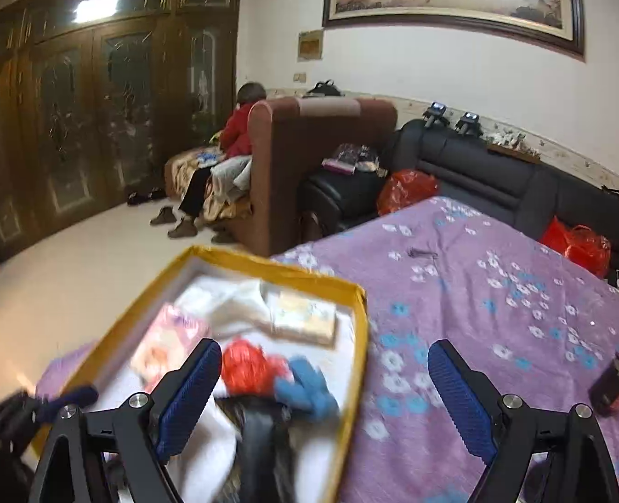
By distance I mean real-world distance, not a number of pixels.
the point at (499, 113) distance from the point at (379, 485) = 1783 mm
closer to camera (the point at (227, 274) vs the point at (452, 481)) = the point at (452, 481)
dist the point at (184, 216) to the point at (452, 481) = 2373 mm
